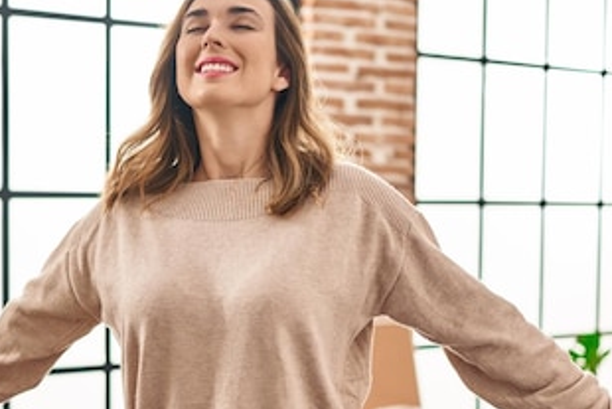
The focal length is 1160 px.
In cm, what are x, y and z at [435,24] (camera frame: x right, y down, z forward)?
(47, -66, 441)

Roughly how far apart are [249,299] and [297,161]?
0.24m

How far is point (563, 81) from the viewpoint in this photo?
192 inches

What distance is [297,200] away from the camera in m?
1.67

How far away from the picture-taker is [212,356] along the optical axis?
160 cm

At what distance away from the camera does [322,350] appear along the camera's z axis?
1.61 m

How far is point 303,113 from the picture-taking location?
1.82m

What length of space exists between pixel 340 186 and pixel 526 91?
316cm

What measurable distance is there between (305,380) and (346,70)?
242cm

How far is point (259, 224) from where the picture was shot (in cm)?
167

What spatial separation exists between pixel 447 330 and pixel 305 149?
341 millimetres

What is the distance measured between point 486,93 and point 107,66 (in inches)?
65.7

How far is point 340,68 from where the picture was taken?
3914 millimetres

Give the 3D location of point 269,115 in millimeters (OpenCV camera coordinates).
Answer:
(-57, -137, 1815)

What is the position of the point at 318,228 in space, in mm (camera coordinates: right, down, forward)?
(18, 34, 1657)

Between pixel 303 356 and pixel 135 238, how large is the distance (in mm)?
319

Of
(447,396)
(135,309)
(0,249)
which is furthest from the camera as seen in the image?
(447,396)

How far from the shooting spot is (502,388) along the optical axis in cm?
177

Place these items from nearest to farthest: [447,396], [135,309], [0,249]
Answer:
1. [135,309]
2. [0,249]
3. [447,396]

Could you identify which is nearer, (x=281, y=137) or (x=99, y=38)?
(x=281, y=137)

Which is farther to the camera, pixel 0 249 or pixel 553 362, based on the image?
pixel 0 249

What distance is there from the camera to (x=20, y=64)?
3356 millimetres

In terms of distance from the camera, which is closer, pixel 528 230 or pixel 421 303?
pixel 421 303
